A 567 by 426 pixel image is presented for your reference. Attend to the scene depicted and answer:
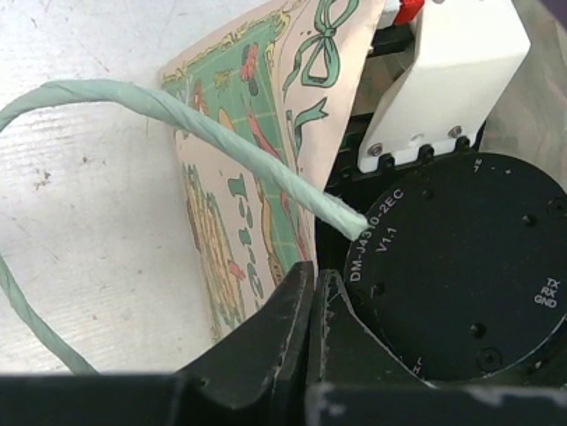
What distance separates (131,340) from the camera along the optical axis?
0.374 metres

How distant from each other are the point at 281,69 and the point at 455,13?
0.058 meters

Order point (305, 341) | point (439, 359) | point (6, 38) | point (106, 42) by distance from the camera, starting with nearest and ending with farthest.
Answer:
point (305, 341) < point (439, 359) < point (6, 38) < point (106, 42)

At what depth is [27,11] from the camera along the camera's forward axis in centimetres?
33.6

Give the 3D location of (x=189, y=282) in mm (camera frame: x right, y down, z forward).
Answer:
(-64, 48, 388)

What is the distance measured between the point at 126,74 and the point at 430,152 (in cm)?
23.5

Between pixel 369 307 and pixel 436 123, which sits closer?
pixel 369 307

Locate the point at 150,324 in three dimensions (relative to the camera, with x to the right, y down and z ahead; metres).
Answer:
(-0.089, 0.075, 0.378)

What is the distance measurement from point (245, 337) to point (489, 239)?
0.072m

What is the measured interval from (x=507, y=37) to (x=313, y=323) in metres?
0.120

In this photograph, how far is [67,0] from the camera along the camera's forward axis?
13.55 inches

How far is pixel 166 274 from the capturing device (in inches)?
14.99

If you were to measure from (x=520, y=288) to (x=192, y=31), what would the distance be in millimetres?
309

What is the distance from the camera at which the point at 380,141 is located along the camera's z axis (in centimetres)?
18.5

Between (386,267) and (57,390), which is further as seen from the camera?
(386,267)

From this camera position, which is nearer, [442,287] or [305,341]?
[305,341]

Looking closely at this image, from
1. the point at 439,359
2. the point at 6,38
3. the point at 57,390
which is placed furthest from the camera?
the point at 6,38

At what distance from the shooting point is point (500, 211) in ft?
0.442

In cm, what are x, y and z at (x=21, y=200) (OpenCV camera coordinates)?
(-15.5, -0.7, 34.1)

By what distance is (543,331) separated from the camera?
12.3cm

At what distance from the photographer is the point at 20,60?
0.336m

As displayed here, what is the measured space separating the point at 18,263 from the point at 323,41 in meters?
0.273

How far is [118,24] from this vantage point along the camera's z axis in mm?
357
